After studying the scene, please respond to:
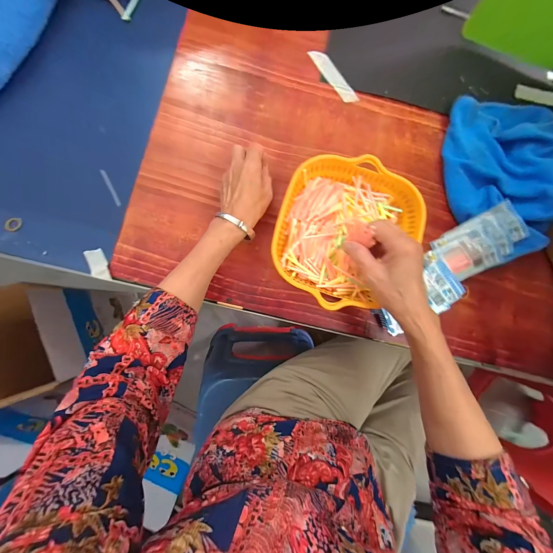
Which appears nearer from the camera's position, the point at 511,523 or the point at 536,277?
the point at 511,523

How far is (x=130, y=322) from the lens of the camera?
275mm

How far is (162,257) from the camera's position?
39.9cm

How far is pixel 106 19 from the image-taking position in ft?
1.352

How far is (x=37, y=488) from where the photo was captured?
161 millimetres

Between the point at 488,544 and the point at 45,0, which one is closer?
the point at 488,544

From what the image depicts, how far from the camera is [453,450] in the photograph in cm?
26.8

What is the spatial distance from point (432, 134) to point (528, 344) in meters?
0.393

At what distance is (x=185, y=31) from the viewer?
421 mm

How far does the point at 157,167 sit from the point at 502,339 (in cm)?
63.1

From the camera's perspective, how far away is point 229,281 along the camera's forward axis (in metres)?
0.405

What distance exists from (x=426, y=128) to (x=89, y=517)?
632mm

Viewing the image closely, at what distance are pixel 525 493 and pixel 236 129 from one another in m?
0.581

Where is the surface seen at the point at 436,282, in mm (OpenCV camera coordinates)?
(252, 10, 395)

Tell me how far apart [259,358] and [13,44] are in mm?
747

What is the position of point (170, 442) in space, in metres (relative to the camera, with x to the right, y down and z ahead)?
(-0.308, 0.481, 0.727)

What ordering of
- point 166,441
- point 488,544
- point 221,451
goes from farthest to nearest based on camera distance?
point 166,441 → point 221,451 → point 488,544

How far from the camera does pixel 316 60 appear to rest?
43.9 centimetres

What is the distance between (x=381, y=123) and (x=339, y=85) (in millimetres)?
98

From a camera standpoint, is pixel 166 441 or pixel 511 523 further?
pixel 166 441

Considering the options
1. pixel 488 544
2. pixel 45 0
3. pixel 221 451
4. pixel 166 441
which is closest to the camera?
pixel 488 544

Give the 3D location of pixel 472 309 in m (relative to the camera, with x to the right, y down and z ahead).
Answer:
(0.325, 0.055, 0.417)

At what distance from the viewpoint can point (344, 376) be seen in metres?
0.433
